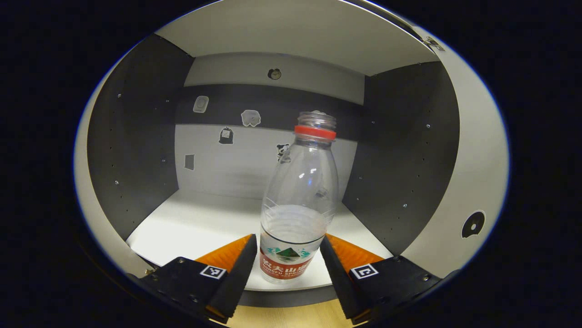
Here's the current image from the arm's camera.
Q1. the spot at column 328, row 148 or the white cabinet shelf seen at column 195, row 223 nearer to camera
A1. Looks like the spot at column 328, row 148.

Q2. Which has the larger distance to the camera, the spot at column 166, row 195 or the spot at column 277, row 208?
A2. That would be the spot at column 166, row 195.

Q3. Range to the spot at column 268, row 88 in centimeters? A rough figure will do.
A3. It's 29 centimetres away.

